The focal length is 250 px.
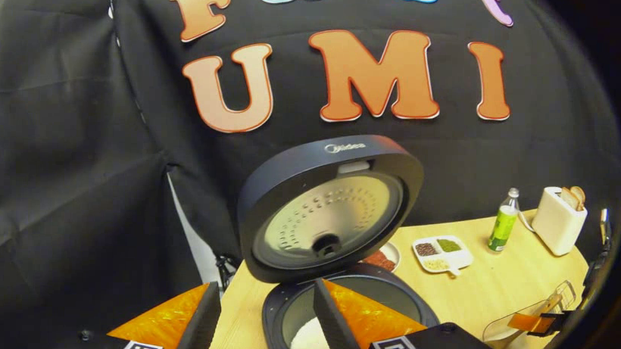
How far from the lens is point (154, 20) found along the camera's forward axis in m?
0.669

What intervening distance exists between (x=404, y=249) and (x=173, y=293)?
978mm

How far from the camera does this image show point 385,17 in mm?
559

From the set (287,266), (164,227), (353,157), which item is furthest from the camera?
(164,227)

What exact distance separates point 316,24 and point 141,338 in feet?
2.673

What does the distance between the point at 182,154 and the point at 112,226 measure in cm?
48.0

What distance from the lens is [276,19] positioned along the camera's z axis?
0.622 metres

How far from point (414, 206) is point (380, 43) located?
0.582 metres

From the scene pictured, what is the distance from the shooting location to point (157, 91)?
803mm

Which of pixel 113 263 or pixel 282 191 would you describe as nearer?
pixel 282 191

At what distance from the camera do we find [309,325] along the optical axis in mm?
343

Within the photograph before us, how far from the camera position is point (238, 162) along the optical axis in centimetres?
86.0

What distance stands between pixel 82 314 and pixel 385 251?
2.972 feet

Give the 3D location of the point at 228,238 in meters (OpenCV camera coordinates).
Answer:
(-0.409, 0.376, 1.140)

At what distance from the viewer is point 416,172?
24.7 cm

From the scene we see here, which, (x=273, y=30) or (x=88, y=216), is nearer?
(x=88, y=216)

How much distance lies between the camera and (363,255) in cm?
38.1

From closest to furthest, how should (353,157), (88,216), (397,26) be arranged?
(353,157) → (88,216) → (397,26)

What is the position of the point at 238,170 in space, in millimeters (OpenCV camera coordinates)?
(-266, -17, 875)

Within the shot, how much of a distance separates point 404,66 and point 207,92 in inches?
26.40

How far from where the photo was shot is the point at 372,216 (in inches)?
12.77

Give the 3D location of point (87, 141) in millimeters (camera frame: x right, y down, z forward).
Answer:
(-689, -129, 514)

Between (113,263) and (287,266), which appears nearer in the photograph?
(287,266)
